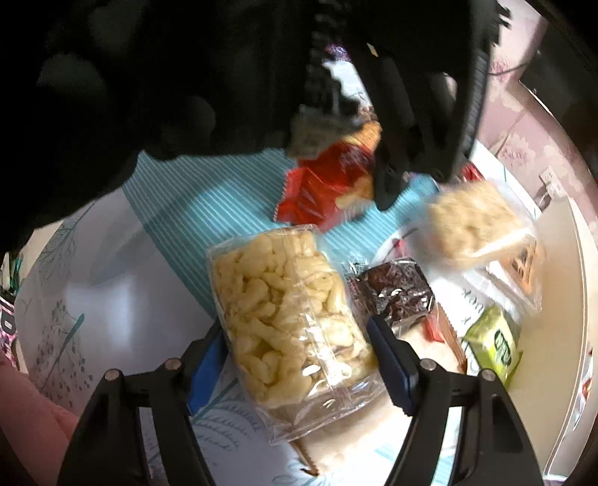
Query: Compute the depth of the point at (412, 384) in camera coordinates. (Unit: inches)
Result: 2.4 in
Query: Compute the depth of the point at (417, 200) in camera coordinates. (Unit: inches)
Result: 6.3 in
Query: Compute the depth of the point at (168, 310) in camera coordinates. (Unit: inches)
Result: 4.4 in
